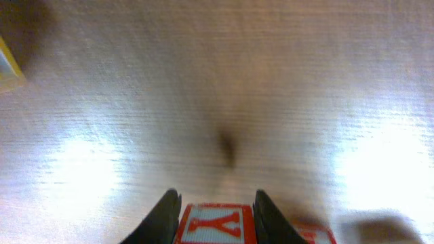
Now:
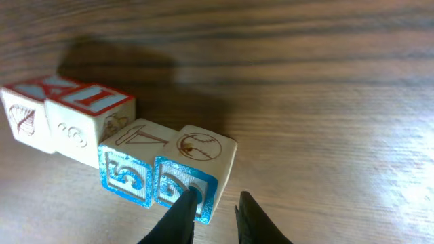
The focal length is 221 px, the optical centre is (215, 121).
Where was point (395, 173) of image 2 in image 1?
out of view
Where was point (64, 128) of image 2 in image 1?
out of view
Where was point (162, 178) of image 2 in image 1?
out of view
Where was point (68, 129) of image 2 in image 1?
out of view
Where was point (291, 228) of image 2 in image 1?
out of view
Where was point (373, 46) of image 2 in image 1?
out of view
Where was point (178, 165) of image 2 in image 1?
out of view
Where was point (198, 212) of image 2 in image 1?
out of view
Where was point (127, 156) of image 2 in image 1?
out of view
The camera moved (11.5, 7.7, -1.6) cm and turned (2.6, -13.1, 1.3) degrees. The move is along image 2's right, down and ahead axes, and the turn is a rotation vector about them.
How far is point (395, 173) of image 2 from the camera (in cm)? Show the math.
In image 1: out of view, so can't triangulate
Estimated depth ≈ 9.3 cm
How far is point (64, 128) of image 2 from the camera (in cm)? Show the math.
In image 1: out of view, so can't triangulate
Estimated depth ≈ 10.2 cm
